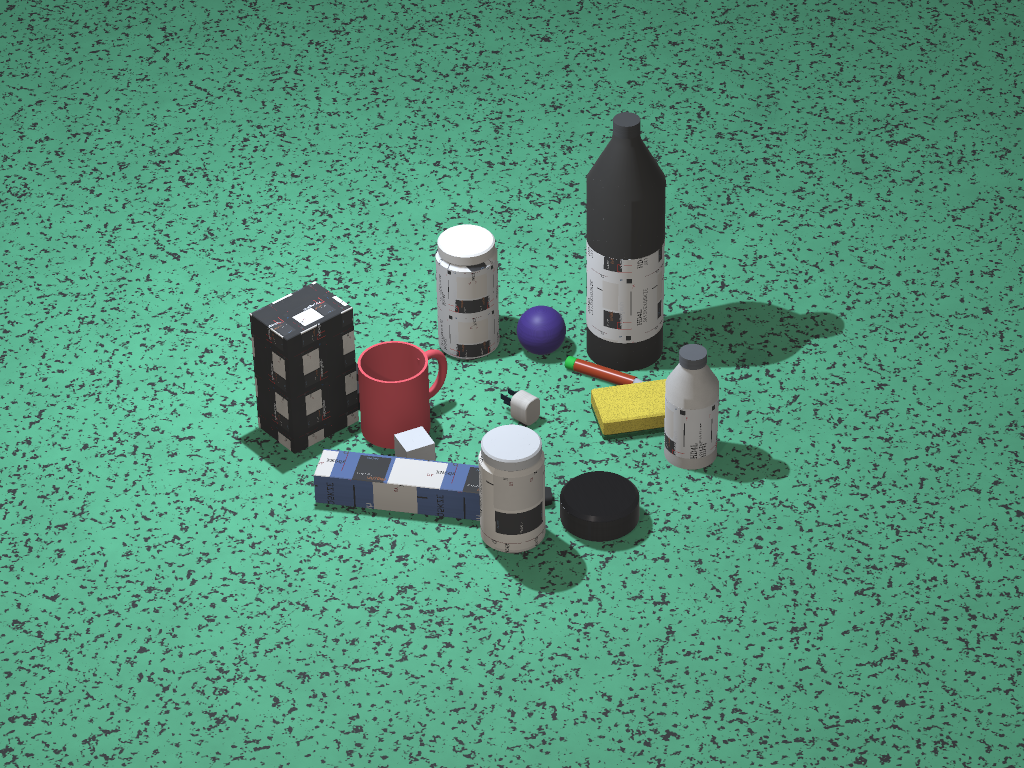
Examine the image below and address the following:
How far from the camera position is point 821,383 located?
139.98 inches

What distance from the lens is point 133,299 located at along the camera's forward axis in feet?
12.156

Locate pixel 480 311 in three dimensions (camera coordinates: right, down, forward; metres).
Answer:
(-0.036, -0.082, 3.556)

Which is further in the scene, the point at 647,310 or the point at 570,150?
the point at 570,150

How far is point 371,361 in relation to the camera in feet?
11.410

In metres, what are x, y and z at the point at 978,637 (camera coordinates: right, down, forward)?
(0.477, 0.259, 3.209)

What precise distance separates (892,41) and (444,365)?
0.971m

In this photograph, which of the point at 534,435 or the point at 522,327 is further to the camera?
the point at 522,327

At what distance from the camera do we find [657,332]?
140.52 inches

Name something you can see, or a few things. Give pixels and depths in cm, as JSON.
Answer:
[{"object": "marker", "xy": [600, 371], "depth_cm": 355.8}, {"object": "bottle", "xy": [625, 252], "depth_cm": 347.9}]

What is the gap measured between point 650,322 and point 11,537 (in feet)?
2.478

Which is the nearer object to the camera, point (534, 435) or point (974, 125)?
point (534, 435)

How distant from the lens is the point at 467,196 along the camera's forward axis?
3870 millimetres

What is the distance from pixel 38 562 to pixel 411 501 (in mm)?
401

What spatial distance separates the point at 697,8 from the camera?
4226mm

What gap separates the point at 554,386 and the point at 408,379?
212 millimetres

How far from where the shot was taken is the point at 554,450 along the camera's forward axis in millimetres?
3465

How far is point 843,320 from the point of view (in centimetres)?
365.2
